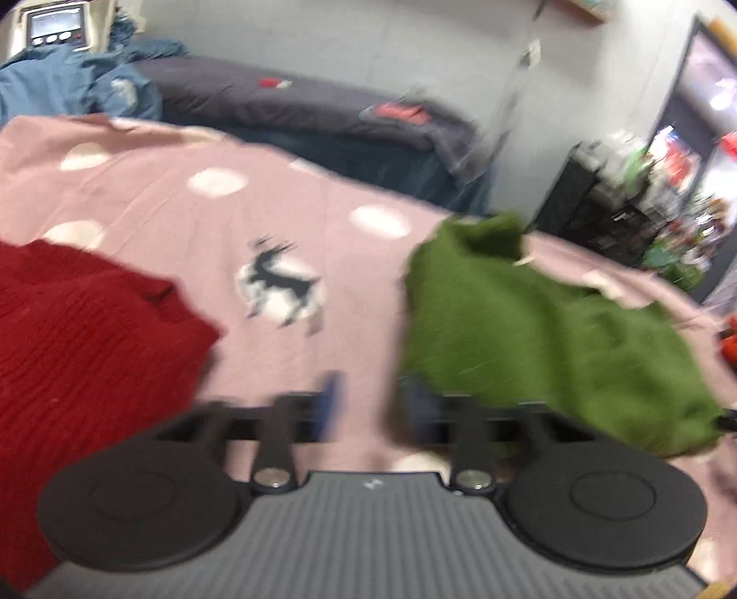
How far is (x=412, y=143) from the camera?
77.7cm

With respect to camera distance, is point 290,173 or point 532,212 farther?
point 532,212

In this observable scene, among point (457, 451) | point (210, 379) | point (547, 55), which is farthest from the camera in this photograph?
point (547, 55)

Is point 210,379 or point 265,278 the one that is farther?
point 265,278

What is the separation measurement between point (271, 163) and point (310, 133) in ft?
1.50

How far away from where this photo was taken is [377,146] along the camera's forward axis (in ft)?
2.64

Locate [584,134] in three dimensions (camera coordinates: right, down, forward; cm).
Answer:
(95.7, -73.3, 119.0)

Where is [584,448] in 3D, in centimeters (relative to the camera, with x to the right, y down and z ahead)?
(4.9, 3.5, 6.2)

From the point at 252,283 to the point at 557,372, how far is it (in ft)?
0.76

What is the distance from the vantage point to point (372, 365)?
23.2 cm

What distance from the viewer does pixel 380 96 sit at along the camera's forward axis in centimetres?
117.6

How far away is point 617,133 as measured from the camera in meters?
1.06

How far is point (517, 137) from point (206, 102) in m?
1.25

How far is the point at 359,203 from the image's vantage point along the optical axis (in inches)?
16.74

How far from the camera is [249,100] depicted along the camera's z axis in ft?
2.68

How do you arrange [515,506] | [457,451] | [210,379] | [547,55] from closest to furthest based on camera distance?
[515,506], [457,451], [210,379], [547,55]

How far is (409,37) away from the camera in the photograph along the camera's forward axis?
1166 mm

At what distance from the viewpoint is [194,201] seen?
11.93 inches

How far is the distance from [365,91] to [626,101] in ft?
3.92

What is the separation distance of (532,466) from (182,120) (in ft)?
3.80

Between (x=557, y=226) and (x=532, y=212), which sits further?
(x=532, y=212)

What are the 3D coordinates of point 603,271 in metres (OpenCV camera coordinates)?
(0.411, -0.047, 0.505)

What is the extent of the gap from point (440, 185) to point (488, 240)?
61.5cm
